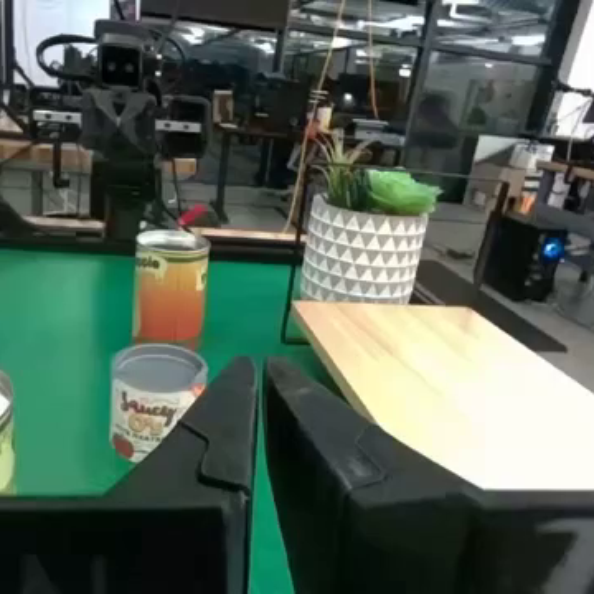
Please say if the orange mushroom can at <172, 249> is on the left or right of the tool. Left
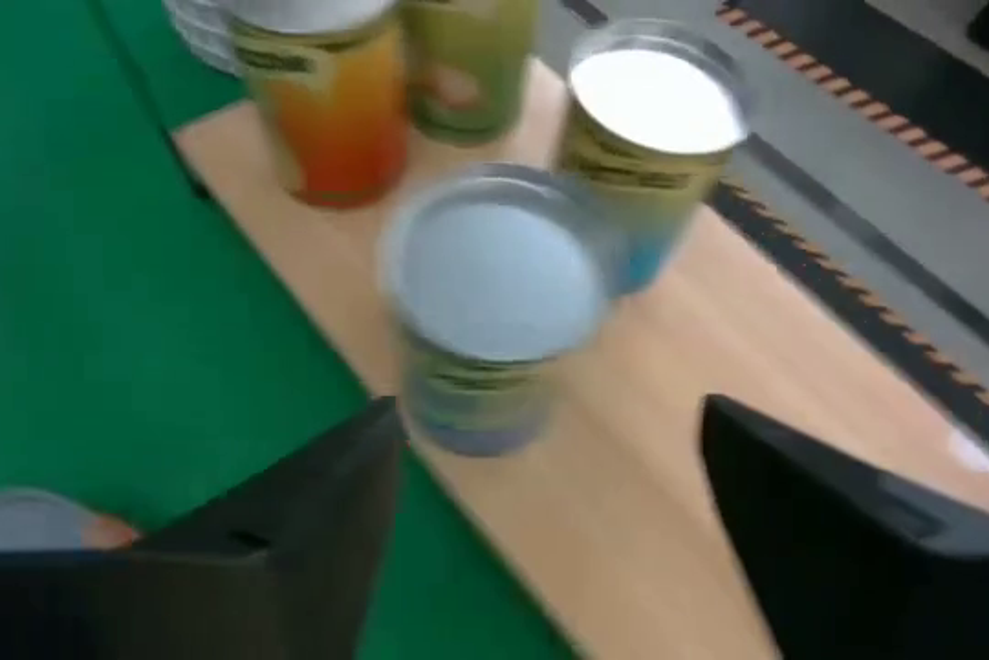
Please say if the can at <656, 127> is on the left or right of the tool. Right
